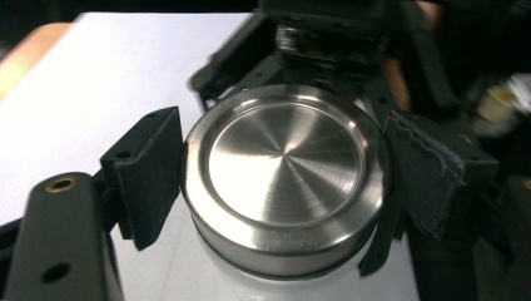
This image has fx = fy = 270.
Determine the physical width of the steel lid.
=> 6.3 cm
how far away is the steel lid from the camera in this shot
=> 8.3 cm
